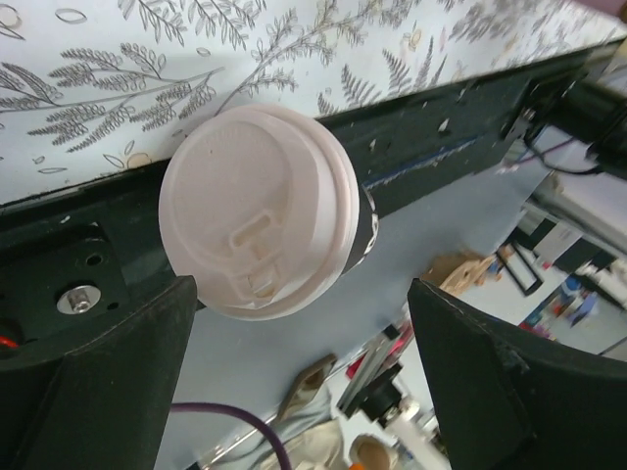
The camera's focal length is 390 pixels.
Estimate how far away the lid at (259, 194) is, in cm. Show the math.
True size ≈ 8.5 cm
Endpoints: (259, 105), (259, 320)
Apparent size = 320 - 105 = 215 px
Distance from the camera = focal length × true size / apparent size = 390 × 8.5 / 215 = 15.4 cm
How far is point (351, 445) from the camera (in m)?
1.06
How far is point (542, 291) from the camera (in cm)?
283.4
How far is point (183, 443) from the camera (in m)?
0.46
